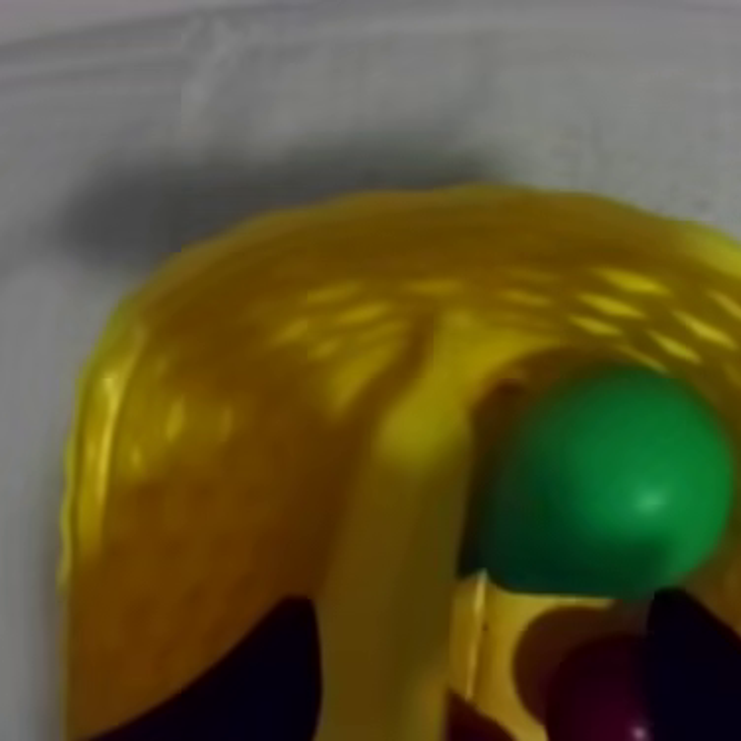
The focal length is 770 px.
Q1. Would the green pear at x=611, y=483 make it through a 5 inches-wide passage? Reply YES or NO.
A1. YES

Q2. If I drew a straight line from the small red fruit at x=602, y=694 to the yellow basket at x=198, y=434, how long would it be (inches)?
A2. 5.6

Q3. Need depth of the green pear at x=611, y=483 from the camera. Use inches.
A3. 8.0

